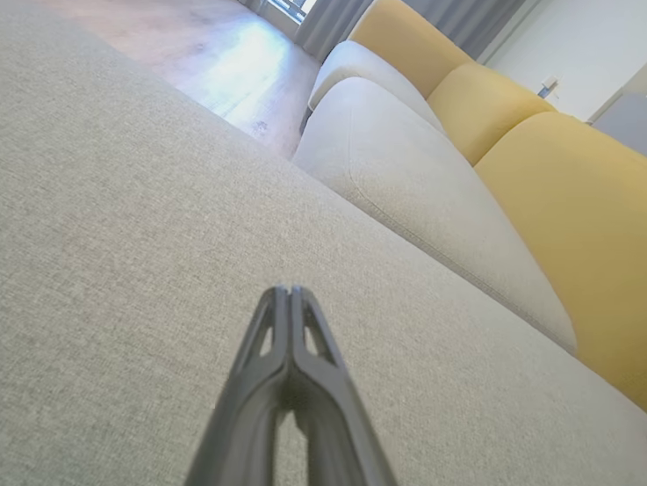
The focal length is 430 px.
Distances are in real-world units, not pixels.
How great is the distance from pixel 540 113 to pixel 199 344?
5.577 feet

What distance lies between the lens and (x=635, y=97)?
5.378ft

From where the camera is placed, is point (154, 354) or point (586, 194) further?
point (586, 194)

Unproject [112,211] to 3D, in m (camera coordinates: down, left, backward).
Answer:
(-0.017, 0.110, -0.215)

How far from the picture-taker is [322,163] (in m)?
0.80

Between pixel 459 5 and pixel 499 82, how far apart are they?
1680 millimetres

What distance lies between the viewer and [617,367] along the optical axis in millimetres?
764

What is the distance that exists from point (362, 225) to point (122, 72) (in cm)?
25.2

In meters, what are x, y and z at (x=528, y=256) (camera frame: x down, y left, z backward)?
(0.029, -0.435, -0.952)

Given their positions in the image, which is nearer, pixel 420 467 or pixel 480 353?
pixel 420 467

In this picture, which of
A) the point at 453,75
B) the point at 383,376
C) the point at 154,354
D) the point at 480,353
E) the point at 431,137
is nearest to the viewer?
the point at 154,354

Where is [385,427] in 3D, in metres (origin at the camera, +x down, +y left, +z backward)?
(0.097, -0.033, -0.224)

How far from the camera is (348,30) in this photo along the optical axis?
3404 mm

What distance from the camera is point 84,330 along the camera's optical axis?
0.16 meters

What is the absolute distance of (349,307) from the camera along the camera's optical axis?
0.28m

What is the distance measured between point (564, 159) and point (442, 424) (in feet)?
3.97

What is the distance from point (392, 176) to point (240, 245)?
0.50 m

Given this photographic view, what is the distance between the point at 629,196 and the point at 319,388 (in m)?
1.13

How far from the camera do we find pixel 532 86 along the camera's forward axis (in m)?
2.38

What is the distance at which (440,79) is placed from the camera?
104.26 inches

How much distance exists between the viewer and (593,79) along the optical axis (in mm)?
1921

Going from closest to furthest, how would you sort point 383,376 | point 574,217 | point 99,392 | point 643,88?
point 99,392 < point 383,376 < point 574,217 < point 643,88

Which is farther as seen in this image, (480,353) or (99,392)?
(480,353)
